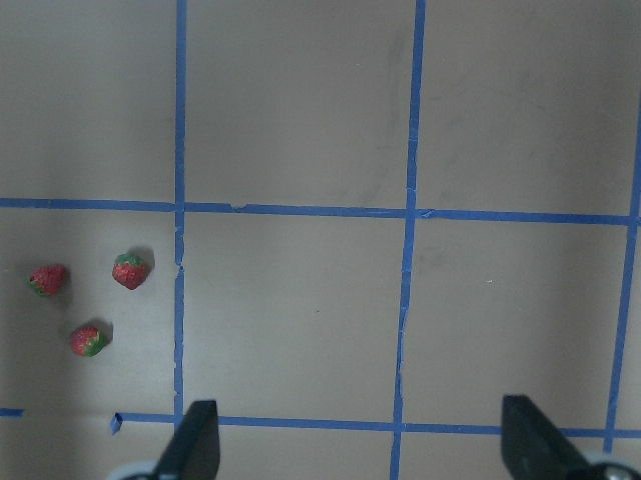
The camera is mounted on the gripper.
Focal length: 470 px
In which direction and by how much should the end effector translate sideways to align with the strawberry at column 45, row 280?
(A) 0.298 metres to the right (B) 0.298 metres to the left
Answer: B
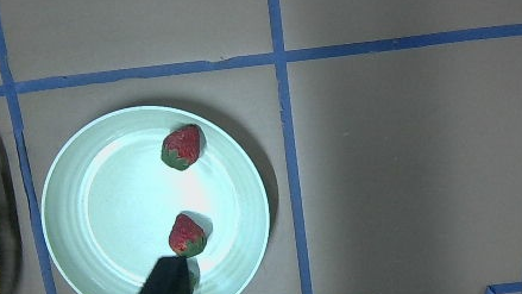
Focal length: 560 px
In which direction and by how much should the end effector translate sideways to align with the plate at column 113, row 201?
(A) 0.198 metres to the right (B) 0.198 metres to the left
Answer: B
